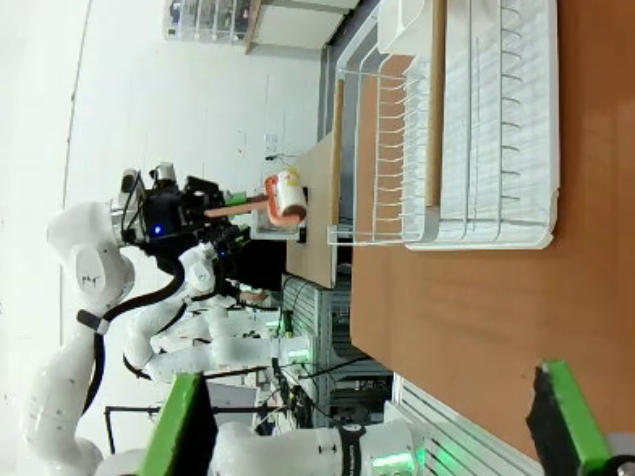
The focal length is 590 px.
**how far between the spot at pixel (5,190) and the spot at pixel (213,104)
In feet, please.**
Approximately 4.9 feet.

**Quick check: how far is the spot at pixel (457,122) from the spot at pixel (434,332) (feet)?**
Approximately 1.1 feet.

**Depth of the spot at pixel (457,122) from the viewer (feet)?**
Approximately 2.4 feet.

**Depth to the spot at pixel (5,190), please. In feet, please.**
Approximately 11.2 feet.

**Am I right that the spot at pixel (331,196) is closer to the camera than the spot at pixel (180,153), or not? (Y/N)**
Y.

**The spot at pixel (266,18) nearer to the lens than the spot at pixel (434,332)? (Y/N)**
N.

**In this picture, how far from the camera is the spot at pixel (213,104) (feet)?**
Approximately 12.5 feet.

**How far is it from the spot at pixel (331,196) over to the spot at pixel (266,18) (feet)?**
Approximately 7.0 feet.

